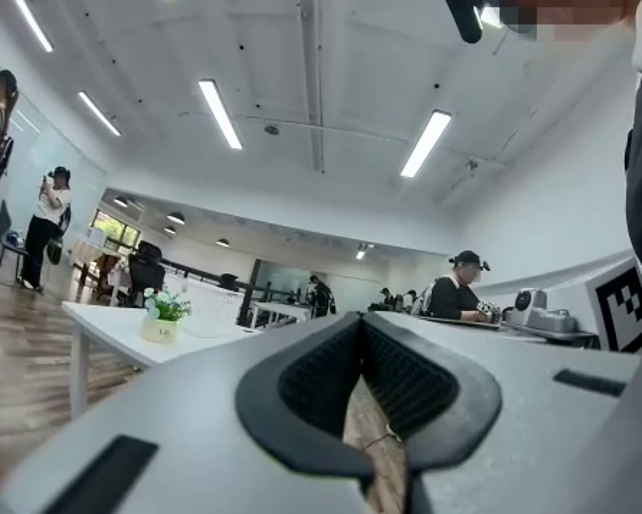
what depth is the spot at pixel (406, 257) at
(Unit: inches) 214.8 inches
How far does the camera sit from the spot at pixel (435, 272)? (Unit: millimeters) 4230 millimeters
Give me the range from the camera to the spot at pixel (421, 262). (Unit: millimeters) 5021 millimeters
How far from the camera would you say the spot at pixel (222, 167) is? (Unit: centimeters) 417.7 centimeters
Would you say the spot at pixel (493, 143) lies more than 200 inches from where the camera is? no
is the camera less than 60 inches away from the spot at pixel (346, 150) no
